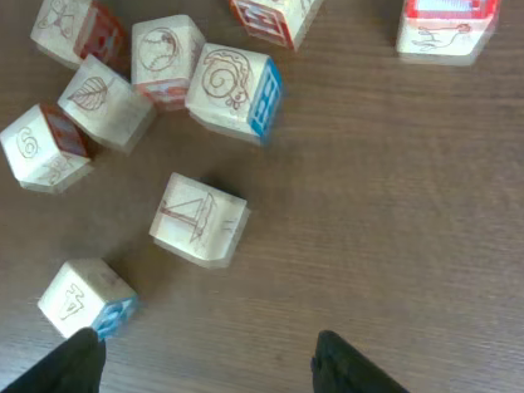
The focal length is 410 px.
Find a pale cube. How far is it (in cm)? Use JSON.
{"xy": [89, 300], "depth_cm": 19.2}
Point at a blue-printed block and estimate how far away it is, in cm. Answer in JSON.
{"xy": [268, 94], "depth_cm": 18.8}
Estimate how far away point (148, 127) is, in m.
0.224
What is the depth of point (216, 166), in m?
0.209
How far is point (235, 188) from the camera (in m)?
0.204
